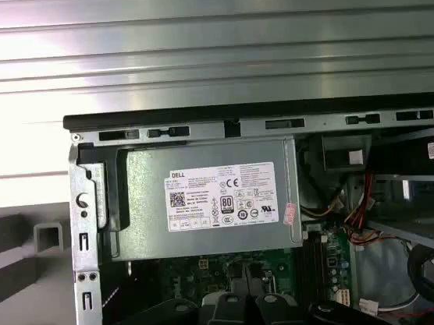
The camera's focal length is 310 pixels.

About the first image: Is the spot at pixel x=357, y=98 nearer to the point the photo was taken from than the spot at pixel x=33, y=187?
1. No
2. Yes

2. Yes

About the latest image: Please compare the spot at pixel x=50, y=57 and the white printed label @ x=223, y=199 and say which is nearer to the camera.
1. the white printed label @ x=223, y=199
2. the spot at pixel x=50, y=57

1. the white printed label @ x=223, y=199

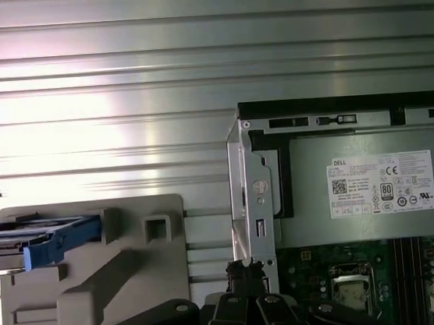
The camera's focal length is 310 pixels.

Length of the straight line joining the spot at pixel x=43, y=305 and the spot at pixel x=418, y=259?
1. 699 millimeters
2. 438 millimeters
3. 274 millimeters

2. 438 millimeters

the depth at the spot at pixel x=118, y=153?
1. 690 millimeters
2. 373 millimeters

2. 373 millimeters

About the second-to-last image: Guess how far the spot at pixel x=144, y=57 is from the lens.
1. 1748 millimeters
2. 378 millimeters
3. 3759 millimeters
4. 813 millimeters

2. 378 millimeters

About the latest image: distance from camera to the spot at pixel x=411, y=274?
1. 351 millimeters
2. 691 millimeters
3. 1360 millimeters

1. 351 millimeters

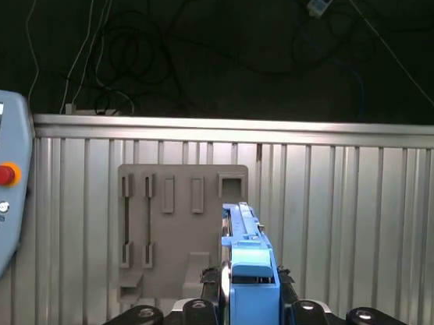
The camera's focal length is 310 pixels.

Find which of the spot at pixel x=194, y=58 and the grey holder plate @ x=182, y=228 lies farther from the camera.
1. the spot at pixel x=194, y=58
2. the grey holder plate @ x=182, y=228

1. the spot at pixel x=194, y=58

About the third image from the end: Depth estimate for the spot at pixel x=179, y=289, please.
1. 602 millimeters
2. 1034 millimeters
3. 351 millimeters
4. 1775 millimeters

3. 351 millimeters

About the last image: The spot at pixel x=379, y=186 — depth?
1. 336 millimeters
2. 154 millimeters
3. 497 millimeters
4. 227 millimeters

3. 497 millimeters

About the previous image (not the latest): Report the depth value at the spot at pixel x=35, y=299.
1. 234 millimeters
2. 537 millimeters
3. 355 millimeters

3. 355 millimeters

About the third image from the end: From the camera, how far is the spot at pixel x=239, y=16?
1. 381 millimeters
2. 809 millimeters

1. 381 millimeters

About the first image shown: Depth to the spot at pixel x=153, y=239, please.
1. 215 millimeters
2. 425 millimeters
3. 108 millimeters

1. 215 millimeters

